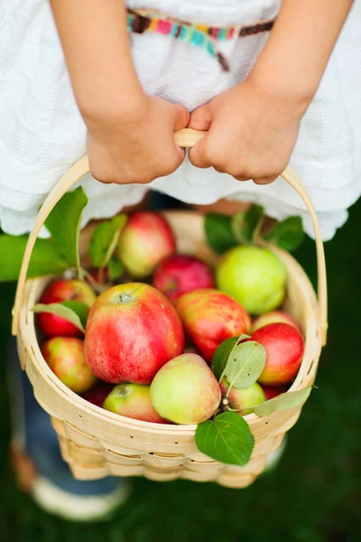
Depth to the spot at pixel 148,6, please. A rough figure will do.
about 65 cm
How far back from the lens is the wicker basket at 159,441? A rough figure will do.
about 67 cm
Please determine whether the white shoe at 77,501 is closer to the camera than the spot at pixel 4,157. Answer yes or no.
no
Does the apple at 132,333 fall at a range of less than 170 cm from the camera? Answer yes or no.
yes
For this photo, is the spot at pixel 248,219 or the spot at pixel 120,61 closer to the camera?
the spot at pixel 120,61
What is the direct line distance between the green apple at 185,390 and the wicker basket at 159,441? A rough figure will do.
about 4 cm
